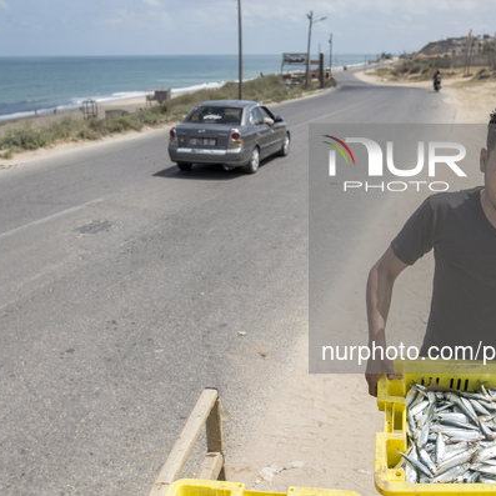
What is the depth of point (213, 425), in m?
3.029
